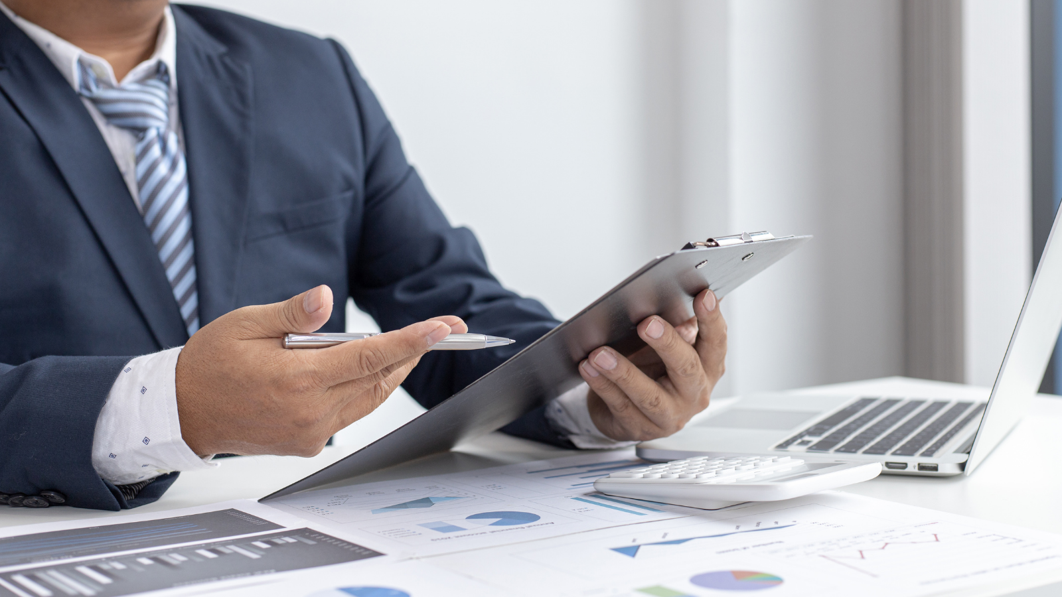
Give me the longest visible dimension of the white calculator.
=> Lengthwise, the white calculator comes in at around 15.4 centimetres.
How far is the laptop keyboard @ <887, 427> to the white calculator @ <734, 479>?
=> The actual distance between the laptop keyboard @ <887, 427> and the white calculator @ <734, 479> is close to 22.7 centimetres.
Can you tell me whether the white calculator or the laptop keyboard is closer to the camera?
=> Looking at the white calculator and the laptop keyboard, the camera sits closer to the white calculator.
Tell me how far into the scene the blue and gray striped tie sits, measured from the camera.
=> From where the picture was taken, the blue and gray striped tie is about 101.2 centimetres away.
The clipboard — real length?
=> Taking its longest dimension, the clipboard measures about 34.6 centimetres.
